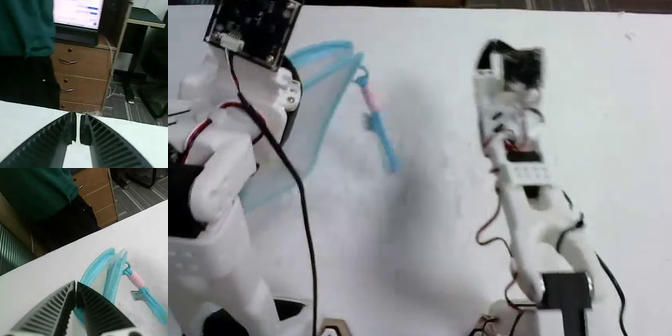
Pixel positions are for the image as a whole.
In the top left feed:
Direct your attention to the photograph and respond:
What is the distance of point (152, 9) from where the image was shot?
186.9 centimetres

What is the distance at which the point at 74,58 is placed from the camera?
4.258ft

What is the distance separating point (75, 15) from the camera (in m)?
1.435

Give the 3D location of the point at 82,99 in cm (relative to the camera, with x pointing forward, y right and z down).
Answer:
(143.7, -0.8, 10.7)

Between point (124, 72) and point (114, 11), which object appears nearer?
point (114, 11)

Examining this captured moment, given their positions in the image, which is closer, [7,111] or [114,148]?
[114,148]

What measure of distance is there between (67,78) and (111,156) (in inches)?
50.78

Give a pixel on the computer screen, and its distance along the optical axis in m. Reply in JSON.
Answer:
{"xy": [75, 6], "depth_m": 1.408}

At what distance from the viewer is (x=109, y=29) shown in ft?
4.830

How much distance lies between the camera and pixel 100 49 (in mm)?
1265

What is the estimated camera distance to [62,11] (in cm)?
142.4

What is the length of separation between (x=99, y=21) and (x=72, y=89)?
0.519m

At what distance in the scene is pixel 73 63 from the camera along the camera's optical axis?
131.4cm

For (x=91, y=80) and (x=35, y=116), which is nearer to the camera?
(x=35, y=116)

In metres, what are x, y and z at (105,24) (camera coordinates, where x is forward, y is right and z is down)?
(1.459, 0.153, -0.426)

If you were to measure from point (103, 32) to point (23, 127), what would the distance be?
125.2 cm

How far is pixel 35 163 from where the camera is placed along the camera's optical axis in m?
0.088

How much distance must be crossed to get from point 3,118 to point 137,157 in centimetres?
31.1
